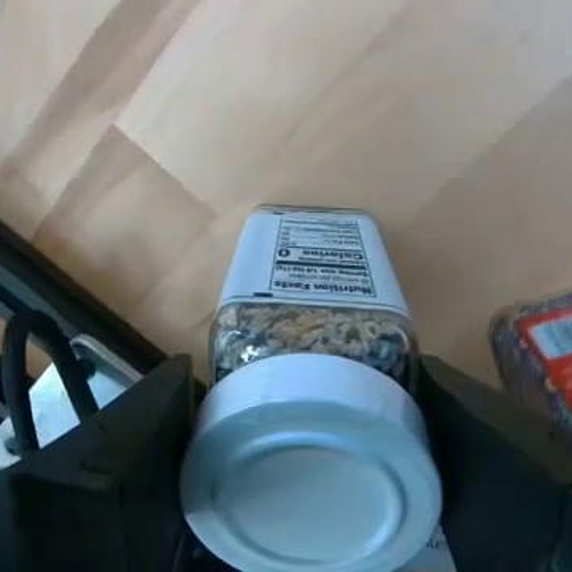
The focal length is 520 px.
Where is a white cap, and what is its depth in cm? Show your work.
Location: (310, 479)
Endpoints: (185, 463), (432, 463)
Span in pixels = 432 − 185 = 247 px
Actual span ≈ 3.9 cm
Depth = focal length × actual span / span in pixels = 520 × 3.9 / 247 = 8.2 cm
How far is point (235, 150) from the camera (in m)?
0.171
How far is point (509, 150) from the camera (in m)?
0.158
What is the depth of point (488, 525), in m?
0.075
